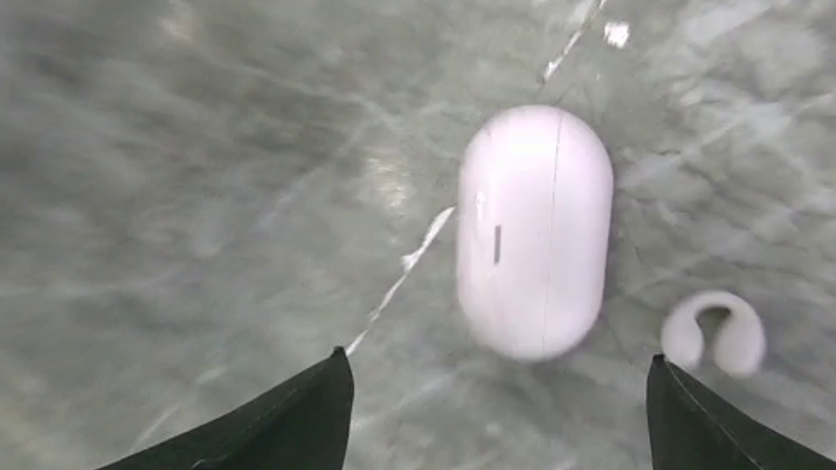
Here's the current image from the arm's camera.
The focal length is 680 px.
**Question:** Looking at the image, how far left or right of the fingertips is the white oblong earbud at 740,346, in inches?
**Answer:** right 2.6

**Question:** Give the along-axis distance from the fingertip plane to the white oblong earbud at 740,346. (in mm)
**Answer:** 27

